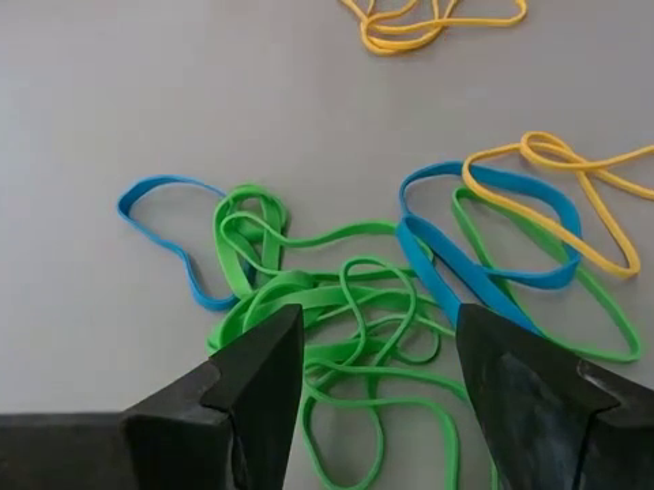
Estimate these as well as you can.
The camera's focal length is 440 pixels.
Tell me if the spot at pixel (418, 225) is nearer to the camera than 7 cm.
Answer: nope
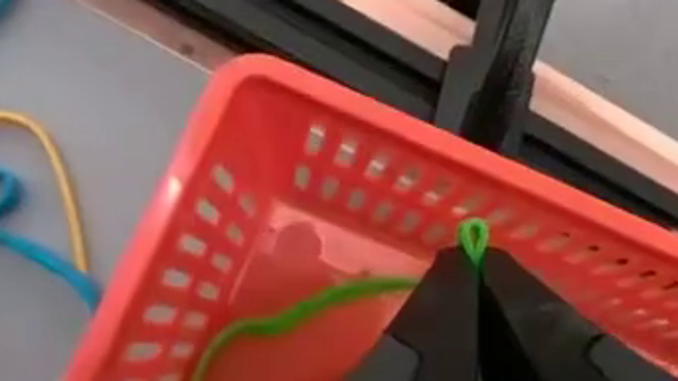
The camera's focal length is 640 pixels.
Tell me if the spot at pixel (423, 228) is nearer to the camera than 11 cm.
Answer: nope
